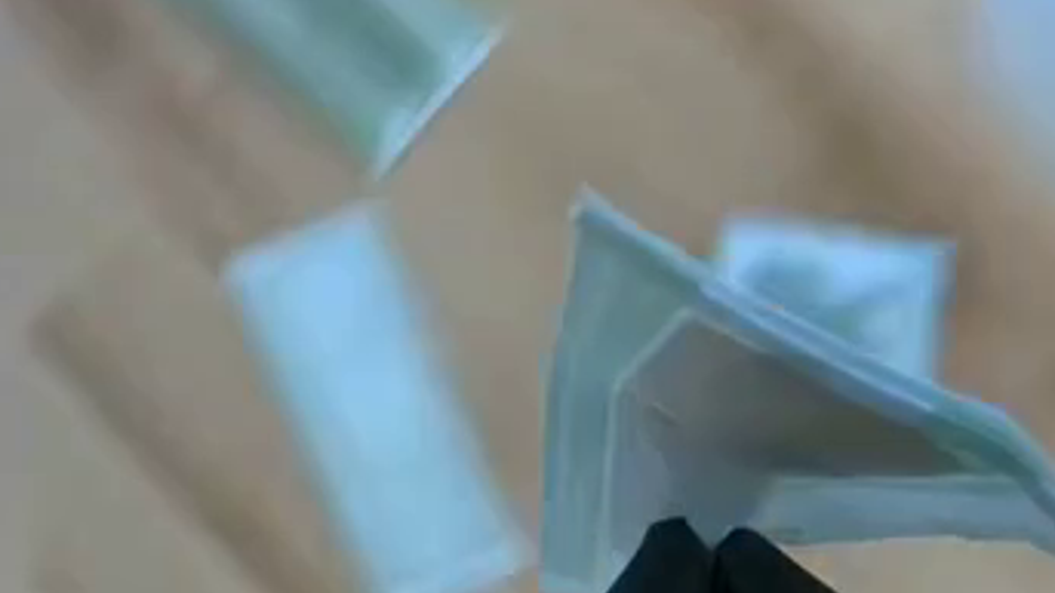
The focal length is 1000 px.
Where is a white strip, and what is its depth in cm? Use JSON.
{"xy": [333, 318], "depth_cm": 22.5}
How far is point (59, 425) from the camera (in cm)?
22.4
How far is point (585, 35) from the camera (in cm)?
22.5
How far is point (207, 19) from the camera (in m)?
0.222
